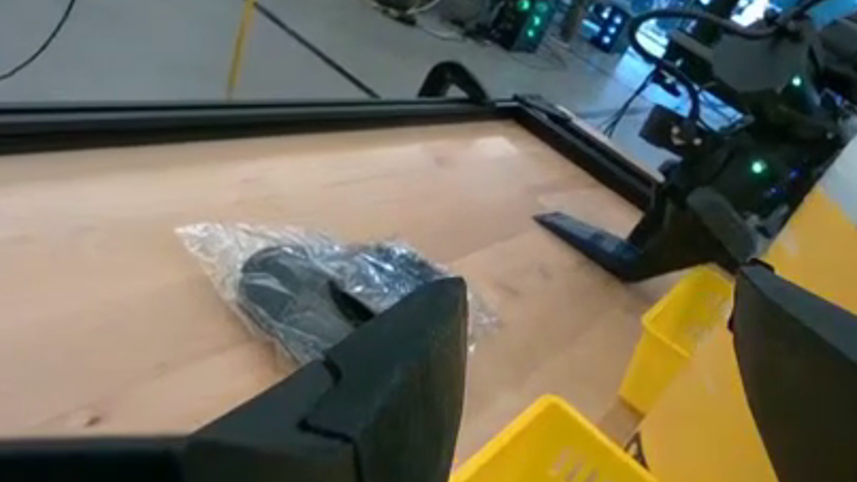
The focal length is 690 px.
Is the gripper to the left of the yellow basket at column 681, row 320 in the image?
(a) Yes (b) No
(a)
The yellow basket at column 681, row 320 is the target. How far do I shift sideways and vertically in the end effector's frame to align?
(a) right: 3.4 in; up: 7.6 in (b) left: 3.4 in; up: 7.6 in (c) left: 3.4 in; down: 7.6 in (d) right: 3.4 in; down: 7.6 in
(d)
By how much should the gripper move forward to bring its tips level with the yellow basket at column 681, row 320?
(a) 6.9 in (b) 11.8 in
(b)
